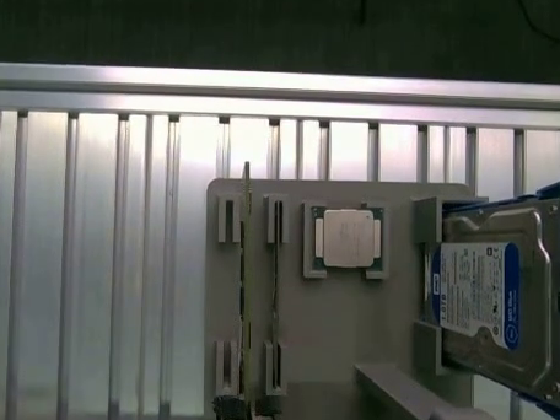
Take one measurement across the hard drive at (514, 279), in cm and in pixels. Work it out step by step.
Actual size ≈ 10.2 cm
Edge pixels: (514, 200), (514, 389)
Apparent size = 389 - 200 = 189 px
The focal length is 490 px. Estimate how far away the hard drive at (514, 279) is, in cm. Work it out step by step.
Depth = focal length · actual size / apparent size = 490 · 10.2 / 189 = 26.4 cm
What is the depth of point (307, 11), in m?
1.277
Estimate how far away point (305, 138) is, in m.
0.385
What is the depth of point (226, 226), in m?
0.361
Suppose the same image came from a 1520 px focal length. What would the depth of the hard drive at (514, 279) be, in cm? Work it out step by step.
Depth = focal length · actual size / apparent size = 1520 · 10.2 / 189 = 82.0 cm
